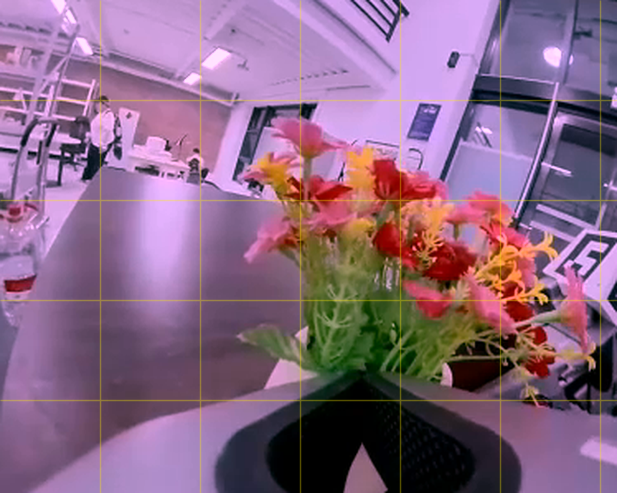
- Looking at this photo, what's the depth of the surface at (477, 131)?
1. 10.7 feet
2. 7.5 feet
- 2
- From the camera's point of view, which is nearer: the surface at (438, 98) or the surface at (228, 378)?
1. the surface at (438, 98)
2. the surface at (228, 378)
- 2
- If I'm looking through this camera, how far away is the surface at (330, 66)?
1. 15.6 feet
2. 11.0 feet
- 2
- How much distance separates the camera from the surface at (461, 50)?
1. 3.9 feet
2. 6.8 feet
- 2
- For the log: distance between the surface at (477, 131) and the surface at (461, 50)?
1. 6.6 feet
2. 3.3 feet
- 2
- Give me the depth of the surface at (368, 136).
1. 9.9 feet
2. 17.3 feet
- 1
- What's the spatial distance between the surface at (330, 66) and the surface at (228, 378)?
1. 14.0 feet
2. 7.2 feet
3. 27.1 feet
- 1
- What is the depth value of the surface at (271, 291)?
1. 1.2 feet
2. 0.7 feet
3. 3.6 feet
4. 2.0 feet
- 1
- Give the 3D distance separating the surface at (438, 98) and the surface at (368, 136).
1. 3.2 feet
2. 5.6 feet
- 1
